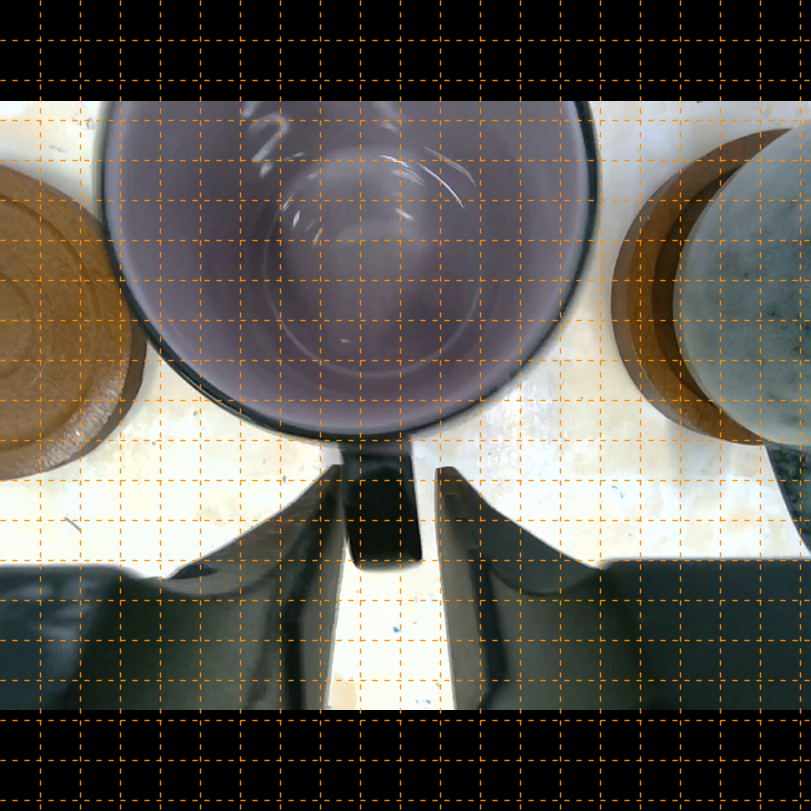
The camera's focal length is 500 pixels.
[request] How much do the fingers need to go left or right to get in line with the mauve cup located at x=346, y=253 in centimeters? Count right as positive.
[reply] -1.6
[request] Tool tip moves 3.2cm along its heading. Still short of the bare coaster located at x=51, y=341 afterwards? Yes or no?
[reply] yes
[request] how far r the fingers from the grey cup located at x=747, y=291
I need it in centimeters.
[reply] 10.4
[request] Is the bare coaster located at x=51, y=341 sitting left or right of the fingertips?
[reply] left
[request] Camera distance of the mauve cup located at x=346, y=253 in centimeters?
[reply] 16.9
